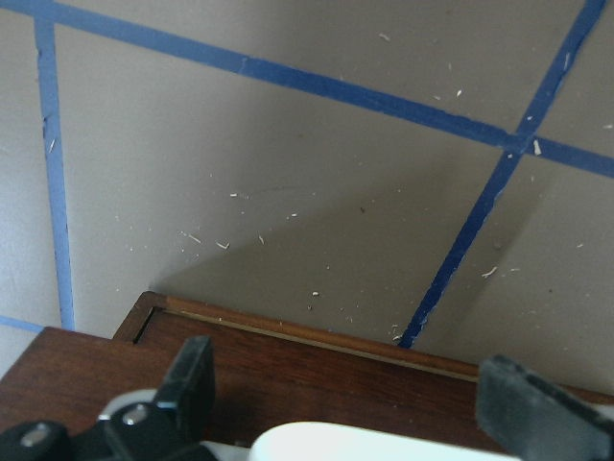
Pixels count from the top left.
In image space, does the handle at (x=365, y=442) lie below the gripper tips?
Yes
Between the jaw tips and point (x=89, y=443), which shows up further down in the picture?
Point (x=89, y=443)
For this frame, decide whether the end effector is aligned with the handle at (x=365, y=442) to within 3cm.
No
